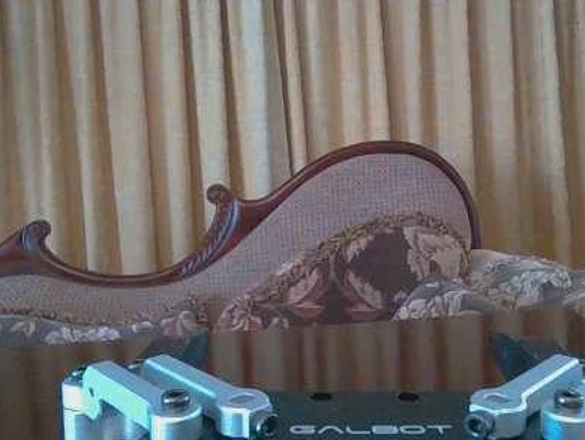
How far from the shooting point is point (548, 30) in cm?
233.7

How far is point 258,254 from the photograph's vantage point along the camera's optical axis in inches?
70.90

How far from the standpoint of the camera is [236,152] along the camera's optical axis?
232.7 centimetres

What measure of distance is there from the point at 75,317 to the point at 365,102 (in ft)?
4.486

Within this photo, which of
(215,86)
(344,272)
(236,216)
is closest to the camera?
(344,272)

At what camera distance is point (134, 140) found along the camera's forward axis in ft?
7.661

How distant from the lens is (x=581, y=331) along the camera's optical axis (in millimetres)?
573

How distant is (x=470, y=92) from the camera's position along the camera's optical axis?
7.777 feet

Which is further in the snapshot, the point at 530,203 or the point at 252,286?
the point at 530,203

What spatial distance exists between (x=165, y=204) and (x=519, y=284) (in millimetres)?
1478

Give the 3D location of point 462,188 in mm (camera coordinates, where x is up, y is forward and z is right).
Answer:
(101, 1849, 545)

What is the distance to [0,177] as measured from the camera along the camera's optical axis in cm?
234.9

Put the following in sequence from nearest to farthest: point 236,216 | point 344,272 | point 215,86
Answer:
point 344,272
point 236,216
point 215,86

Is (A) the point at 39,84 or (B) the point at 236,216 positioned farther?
(A) the point at 39,84

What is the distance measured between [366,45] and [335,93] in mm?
231

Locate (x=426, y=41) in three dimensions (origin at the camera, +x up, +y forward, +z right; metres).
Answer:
(0.736, 2.371, 0.554)

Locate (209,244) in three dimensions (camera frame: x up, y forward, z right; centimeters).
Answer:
(-7.4, 184.8, -25.6)

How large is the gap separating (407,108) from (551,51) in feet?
2.091

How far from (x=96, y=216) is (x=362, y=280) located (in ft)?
4.150

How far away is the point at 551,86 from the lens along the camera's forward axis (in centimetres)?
234.0

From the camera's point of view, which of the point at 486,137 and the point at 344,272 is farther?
the point at 486,137

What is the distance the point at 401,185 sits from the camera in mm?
1791

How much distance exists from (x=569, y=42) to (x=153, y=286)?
6.313 ft
